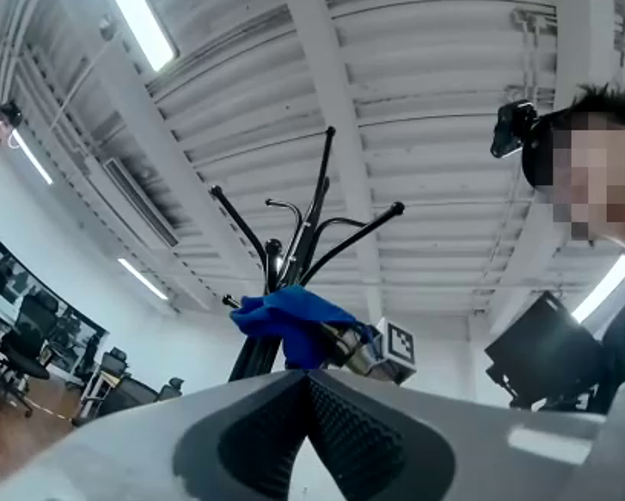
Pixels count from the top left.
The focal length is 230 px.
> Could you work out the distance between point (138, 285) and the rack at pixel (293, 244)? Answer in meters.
5.137 m.
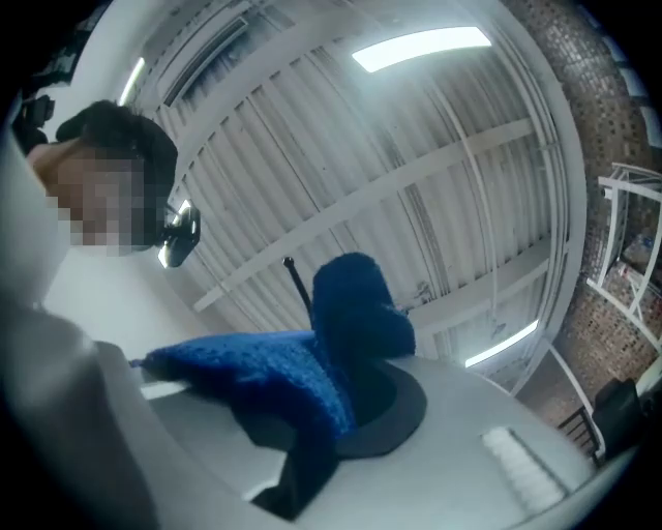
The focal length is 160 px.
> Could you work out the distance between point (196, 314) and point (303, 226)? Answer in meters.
2.700 m.
